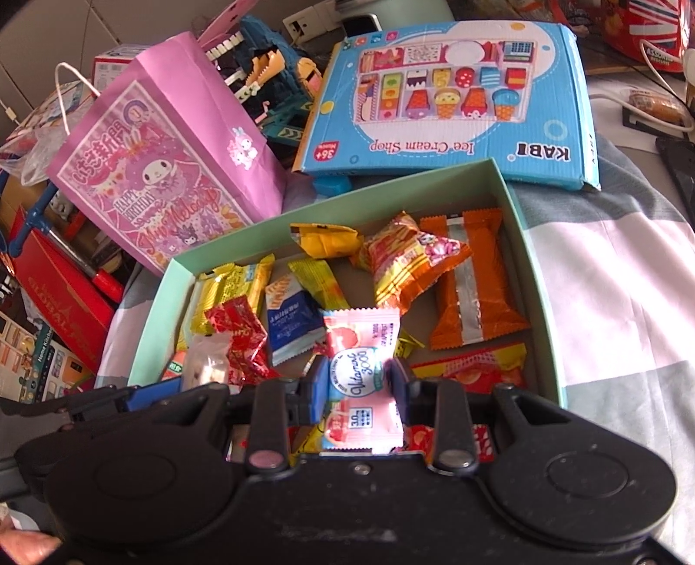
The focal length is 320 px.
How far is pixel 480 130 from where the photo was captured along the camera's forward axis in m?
0.273

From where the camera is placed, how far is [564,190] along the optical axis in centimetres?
24.8

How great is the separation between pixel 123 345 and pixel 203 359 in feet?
1.188

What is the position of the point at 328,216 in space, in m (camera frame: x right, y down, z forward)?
(-0.029, -0.065, 0.292)

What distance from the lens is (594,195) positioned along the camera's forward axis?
0.232 meters

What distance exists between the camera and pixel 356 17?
1.466 feet

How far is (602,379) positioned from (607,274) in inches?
3.23

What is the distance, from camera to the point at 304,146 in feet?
1.216

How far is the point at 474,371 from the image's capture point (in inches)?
7.39

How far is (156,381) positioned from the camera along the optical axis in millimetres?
303

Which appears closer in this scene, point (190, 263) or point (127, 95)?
point (127, 95)

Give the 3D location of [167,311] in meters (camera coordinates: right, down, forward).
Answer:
(-0.233, 0.029, 0.340)

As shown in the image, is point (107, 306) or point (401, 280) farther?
point (107, 306)

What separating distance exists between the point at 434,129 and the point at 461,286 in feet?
0.588

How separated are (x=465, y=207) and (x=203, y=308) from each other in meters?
0.288

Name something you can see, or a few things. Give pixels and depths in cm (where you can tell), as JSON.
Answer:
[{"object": "pink bag", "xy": [174, 174], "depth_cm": 30.2}, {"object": "mint box", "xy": [528, 244]}]

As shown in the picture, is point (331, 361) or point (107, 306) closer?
point (331, 361)

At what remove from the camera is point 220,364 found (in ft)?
0.657
